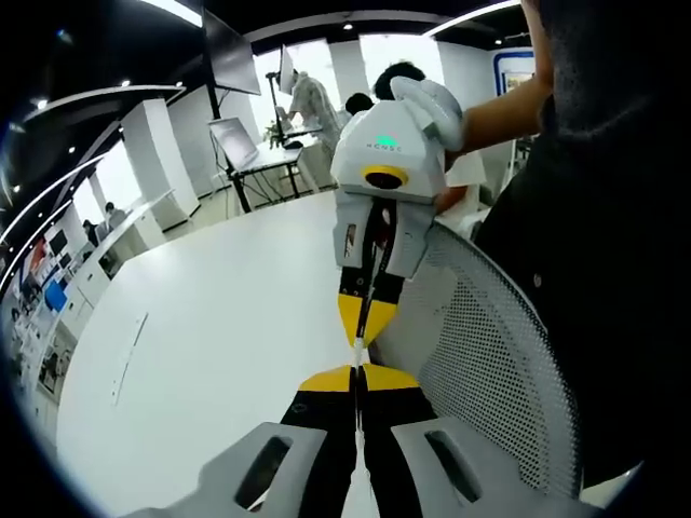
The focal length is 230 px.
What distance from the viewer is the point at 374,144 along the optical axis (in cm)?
10.7

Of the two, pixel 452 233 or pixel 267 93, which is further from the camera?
pixel 267 93

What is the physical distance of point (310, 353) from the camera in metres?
0.314

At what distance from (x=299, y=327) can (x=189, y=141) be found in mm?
4980

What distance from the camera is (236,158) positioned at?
2.543 feet

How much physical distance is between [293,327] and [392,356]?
16.6 centimetres

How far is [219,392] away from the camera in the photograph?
0.882ft

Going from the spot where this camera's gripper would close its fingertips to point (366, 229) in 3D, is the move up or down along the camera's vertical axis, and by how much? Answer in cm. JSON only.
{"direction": "up", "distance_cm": 7.3}

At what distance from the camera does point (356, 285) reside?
0.171 m

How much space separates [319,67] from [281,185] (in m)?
2.393

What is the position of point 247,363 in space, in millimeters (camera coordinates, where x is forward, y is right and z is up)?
(310, -166, -163)

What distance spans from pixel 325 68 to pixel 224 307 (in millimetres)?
4191

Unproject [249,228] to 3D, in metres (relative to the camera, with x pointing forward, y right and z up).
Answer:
(0.683, -0.330, 0.104)

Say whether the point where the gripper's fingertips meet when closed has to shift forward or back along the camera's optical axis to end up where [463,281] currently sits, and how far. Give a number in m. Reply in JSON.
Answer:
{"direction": "forward", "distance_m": 0.088}

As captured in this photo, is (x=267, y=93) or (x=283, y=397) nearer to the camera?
(x=283, y=397)

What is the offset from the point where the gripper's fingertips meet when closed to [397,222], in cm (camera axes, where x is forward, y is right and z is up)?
(4.1, 3.6, 7.8)

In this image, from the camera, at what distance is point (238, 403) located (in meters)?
0.255

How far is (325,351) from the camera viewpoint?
31.4 cm

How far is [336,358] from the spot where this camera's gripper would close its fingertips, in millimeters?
199

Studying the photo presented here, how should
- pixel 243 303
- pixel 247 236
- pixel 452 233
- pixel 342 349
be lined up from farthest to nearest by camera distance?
pixel 247 236 → pixel 243 303 → pixel 342 349 → pixel 452 233

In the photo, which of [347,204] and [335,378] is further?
[347,204]

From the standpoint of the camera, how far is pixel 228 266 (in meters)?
0.535

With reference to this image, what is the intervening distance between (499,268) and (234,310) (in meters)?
0.443

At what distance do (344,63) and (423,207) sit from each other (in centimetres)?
432.5

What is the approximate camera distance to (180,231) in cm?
300.1

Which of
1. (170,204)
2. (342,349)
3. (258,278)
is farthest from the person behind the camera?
(170,204)

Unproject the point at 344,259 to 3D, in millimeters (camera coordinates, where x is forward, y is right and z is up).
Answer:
(171, -5, 1)
